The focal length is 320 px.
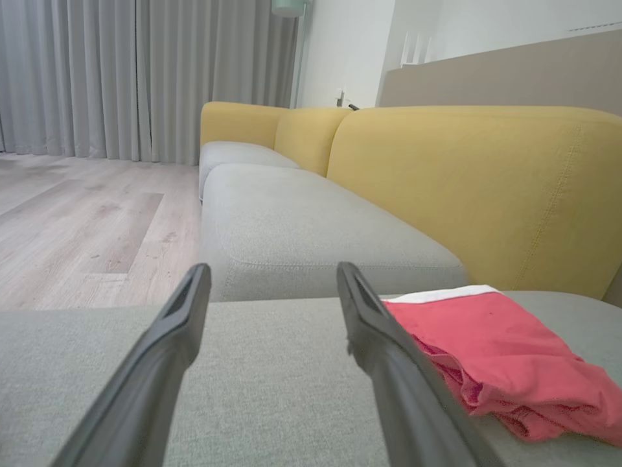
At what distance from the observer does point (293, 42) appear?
10.984 feet

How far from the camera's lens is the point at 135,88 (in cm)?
297.6

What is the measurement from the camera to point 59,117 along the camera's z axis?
9.229 ft

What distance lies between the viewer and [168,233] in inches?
57.53

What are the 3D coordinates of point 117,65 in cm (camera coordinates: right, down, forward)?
(-184.2, -161.5, 285.8)

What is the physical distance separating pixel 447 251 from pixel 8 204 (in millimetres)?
2084

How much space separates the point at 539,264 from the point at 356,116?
101.0 centimetres

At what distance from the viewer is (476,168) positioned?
31.15 inches

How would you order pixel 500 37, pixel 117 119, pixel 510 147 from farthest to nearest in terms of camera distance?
1. pixel 117 119
2. pixel 500 37
3. pixel 510 147

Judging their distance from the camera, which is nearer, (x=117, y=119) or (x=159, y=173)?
(x=159, y=173)

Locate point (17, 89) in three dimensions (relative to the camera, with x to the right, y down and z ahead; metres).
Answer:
(-2.732, -1.366, 2.619)

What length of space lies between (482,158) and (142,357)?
0.861 m

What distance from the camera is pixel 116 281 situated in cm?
100.5

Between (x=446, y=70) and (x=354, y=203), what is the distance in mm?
793

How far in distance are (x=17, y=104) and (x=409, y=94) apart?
3449 mm

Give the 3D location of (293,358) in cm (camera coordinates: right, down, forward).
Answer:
(-1.6, 11.1, 27.7)

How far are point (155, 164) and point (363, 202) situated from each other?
109.81 inches

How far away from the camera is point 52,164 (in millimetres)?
2516

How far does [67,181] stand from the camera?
2050 millimetres

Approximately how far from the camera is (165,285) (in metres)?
1.022

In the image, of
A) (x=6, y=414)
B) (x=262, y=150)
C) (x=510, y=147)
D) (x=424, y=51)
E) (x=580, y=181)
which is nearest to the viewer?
(x=6, y=414)

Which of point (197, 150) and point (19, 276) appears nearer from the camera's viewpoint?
point (19, 276)

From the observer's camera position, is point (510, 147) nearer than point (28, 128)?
Yes
